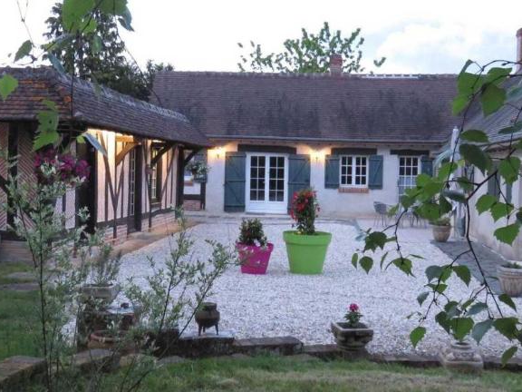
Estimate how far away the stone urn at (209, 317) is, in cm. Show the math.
Opposite edges: (204, 302), (204, 332)
Physical span ≈ 21.8 cm
Span in the image = 332 − 302 = 30 px
Focal length ≈ 710 px
Depth = focal length × physical span ÷ span in the image = 710 × 21.8 ÷ 30 = 515.9 cm
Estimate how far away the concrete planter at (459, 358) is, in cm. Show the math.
Opposite edges: (440, 357), (482, 357)
Physical span ≈ 29.3 cm
Span in the image = 482 − 440 = 42 px
Depth = focal length × physical span ÷ span in the image = 710 × 29.3 ÷ 42 = 495.3 cm
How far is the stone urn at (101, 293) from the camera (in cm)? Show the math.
Opposite edges: (80, 292), (118, 292)
Physical span ≈ 26.3 cm
Span in the image = 118 − 80 = 38 px
Depth = focal length × physical span ÷ span in the image = 710 × 26.3 ÷ 38 = 491.4 cm
